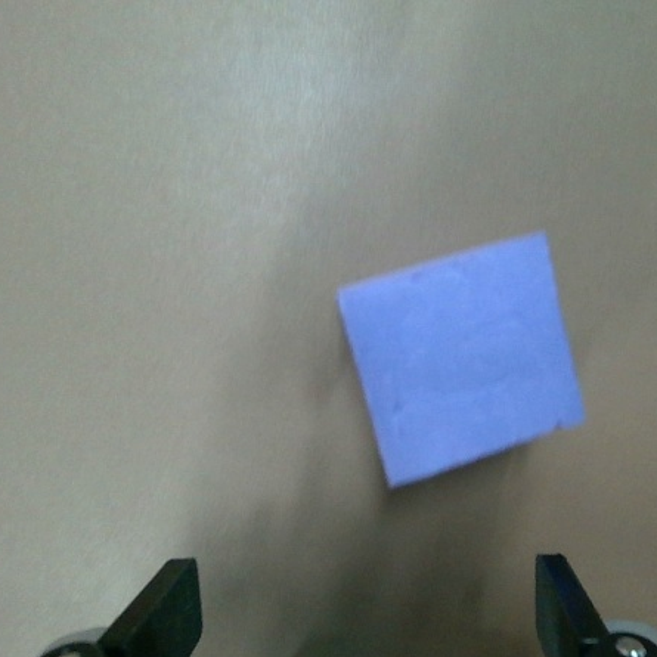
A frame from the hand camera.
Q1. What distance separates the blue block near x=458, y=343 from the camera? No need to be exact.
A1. Roughly 7 inches

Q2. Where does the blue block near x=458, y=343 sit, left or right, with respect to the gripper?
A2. Right

